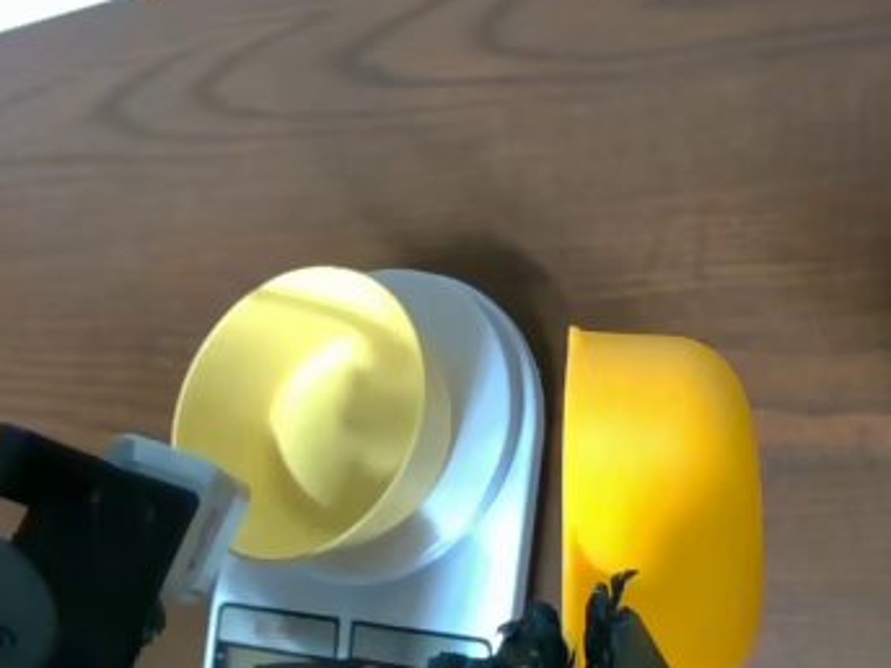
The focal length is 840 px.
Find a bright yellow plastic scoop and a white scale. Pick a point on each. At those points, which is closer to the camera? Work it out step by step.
Bright yellow plastic scoop: at (659, 467), depth ≈ 11.5 cm
White scale: at (394, 599), depth ≈ 35.6 cm
Comparison: 11.5 < 35.6
Answer: bright yellow plastic scoop
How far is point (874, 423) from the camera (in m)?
0.328
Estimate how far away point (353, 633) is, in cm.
35.9
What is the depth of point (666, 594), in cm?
11.0
